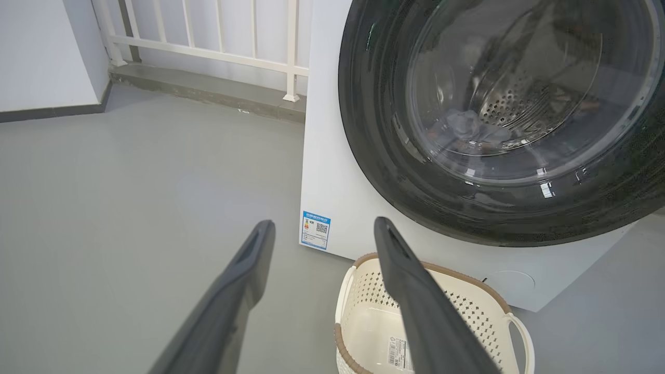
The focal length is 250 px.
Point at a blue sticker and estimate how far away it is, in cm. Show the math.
Position in the image: (315, 222)
Opposite edges: (302, 229), (328, 232)
Size in pixels = sqrt((328 - 302)^2 + (232 - 229)^2) = 26 px
Physical size: about 5.7 cm
Distance from the camera = focal length * physical size / size in pixels = 250 * 5.7 / 26 = 54.8 cm
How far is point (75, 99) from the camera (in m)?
0.915
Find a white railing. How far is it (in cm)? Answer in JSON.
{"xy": [294, 70], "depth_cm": 103.7}
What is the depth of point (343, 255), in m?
0.570
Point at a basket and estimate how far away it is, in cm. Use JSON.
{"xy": [370, 334], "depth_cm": 46.1}
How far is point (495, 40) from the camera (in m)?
0.325
